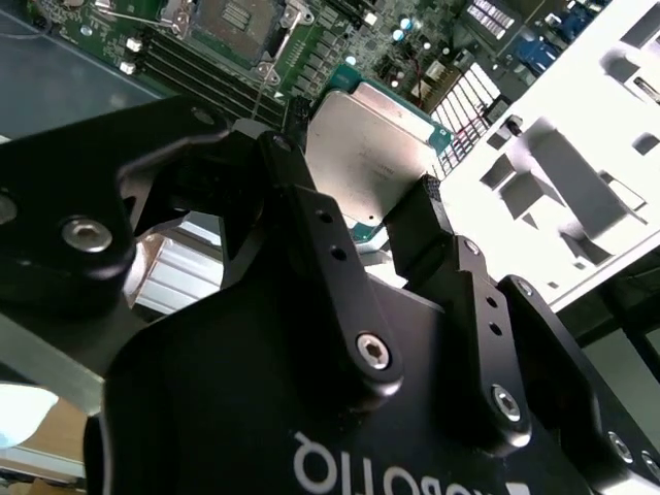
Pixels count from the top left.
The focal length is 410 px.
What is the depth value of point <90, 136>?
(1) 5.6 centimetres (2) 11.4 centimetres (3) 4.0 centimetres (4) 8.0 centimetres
(4) 8.0 centimetres
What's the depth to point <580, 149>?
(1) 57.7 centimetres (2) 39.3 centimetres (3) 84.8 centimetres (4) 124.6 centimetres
(2) 39.3 centimetres
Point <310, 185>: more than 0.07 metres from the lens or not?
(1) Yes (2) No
(1) Yes
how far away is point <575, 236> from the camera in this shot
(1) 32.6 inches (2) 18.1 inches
(2) 18.1 inches
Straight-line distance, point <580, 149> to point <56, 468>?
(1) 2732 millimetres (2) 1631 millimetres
(2) 1631 millimetres
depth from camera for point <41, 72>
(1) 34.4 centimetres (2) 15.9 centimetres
(1) 34.4 centimetres
